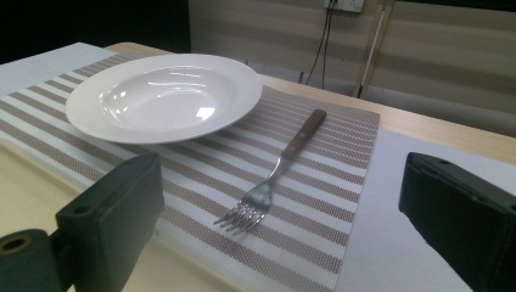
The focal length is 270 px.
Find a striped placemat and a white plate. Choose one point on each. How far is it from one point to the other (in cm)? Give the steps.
Striped placemat: at (284, 257), depth ≈ 18.2 cm
White plate: at (162, 99), depth ≈ 33.8 cm
Offset across the image ≈ 19.5 cm
Depth offset = 33.8 - 18.2 = 15.6 cm
Distance = √(offset across the image² + depth offset²) = √(19.5² + 15.6²) = 25.0 cm
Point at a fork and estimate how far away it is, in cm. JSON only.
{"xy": [244, 215], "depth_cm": 20.8}
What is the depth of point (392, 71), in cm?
128.0
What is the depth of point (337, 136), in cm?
29.2
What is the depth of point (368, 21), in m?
1.21
